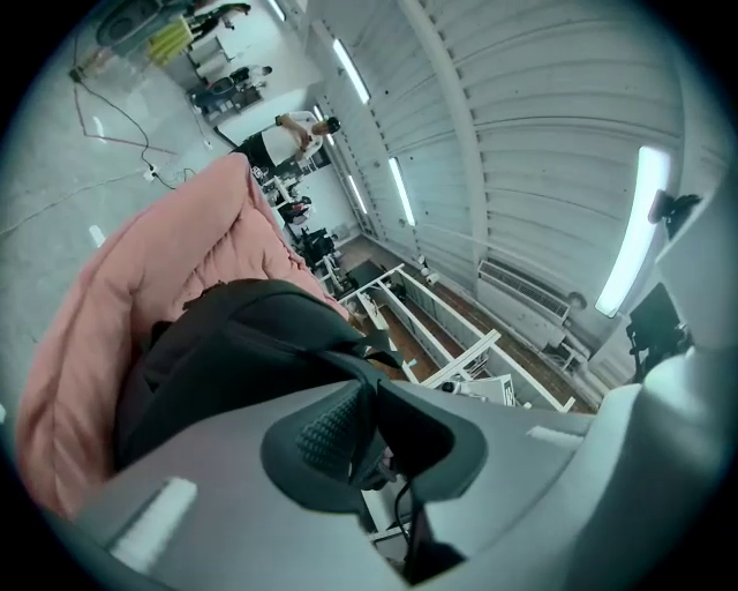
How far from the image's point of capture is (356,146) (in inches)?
148.24

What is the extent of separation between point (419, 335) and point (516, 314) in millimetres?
1366

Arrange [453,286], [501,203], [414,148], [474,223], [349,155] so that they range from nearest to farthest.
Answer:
[501,203]
[474,223]
[414,148]
[453,286]
[349,155]

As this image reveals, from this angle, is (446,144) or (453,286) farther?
(453,286)

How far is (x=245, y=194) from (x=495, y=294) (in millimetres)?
2760

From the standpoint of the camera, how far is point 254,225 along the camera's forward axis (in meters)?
0.337

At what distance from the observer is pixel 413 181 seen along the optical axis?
9.647 feet

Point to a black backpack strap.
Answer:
[379, 348]

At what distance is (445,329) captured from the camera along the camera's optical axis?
100.10 inches

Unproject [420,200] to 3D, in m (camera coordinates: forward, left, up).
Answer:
(3.094, -1.028, 1.844)

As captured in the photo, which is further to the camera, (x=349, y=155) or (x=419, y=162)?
(x=349, y=155)

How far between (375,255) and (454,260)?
2.391m

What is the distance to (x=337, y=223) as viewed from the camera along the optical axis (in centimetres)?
539.8

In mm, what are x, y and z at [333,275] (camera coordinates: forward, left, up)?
(4176, 826, 464)

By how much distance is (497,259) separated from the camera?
2.164m

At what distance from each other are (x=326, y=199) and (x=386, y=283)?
3760mm

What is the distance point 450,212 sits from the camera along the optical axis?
258.4cm

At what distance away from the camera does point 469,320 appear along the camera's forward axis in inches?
100.10
